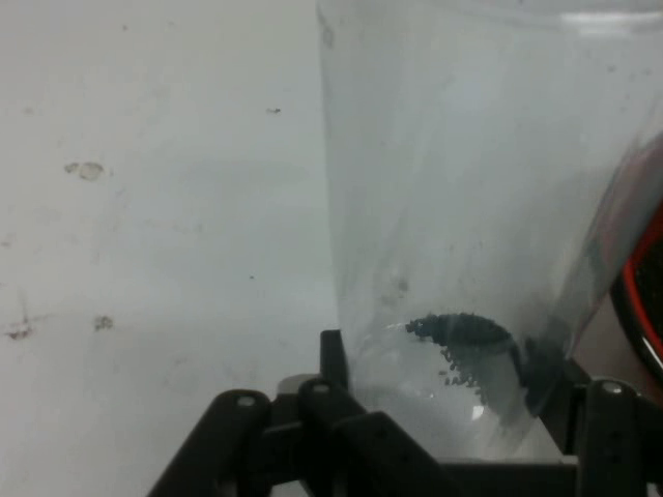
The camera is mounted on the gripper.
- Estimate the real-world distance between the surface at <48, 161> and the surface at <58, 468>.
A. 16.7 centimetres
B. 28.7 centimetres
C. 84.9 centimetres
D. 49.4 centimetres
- A.
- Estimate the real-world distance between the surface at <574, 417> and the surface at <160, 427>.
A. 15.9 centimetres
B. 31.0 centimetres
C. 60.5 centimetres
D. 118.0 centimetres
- A.
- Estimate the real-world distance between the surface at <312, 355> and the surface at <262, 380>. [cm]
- 2.3 centimetres
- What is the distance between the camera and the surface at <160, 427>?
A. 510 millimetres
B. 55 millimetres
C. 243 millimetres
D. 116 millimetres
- C.
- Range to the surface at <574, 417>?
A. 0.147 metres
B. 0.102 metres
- A.
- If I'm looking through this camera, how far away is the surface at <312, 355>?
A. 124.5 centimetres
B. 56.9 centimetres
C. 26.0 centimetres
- C.
